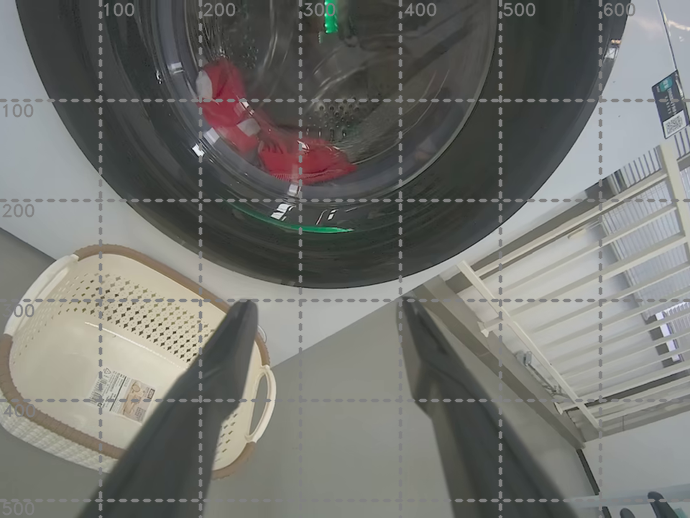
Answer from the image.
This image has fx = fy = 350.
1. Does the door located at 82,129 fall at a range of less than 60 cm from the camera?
Yes.
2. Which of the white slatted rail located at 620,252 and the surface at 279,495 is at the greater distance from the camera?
The white slatted rail located at 620,252.
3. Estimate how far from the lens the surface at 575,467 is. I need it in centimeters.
203.1 cm.
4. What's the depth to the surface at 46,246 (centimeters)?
45.3 cm.
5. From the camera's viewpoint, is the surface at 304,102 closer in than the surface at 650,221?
Yes.
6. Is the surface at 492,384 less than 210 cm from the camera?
Yes.
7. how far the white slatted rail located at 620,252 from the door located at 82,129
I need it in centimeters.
186.4 cm.
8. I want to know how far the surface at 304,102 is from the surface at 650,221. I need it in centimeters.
157.3 cm.
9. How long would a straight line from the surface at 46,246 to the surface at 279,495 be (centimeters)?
53.5 cm.
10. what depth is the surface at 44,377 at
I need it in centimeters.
40.3 cm.
